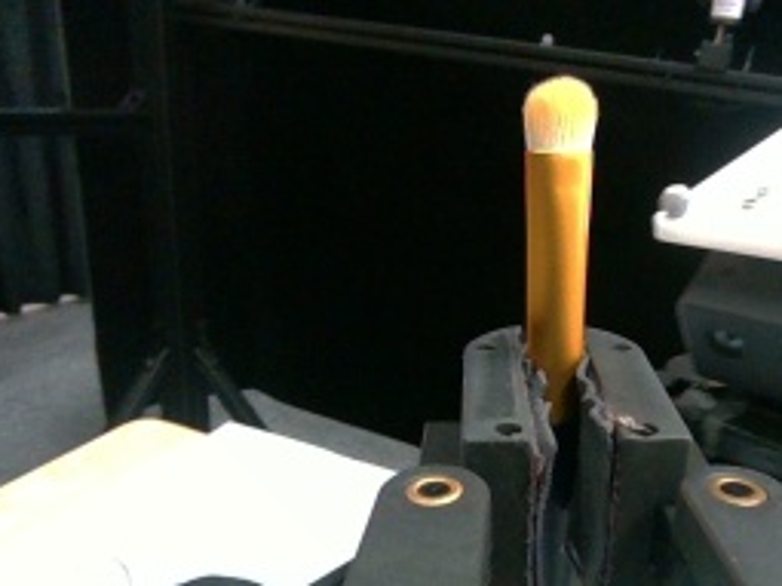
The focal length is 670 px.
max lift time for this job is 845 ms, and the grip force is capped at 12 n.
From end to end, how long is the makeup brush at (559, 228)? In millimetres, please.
Roughly 47 millimeters at its longest.
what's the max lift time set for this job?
845 ms
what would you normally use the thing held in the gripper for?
it's normally used for applying makeup or powder to the face.
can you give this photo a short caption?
makeup brush held upright in a gripper
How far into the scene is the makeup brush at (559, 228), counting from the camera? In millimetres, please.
About 87 millimeters.
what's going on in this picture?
a dark gripper is holding a golden-orange brush upright in front of a black backdrop, with a white sheet on a table at the lower left.
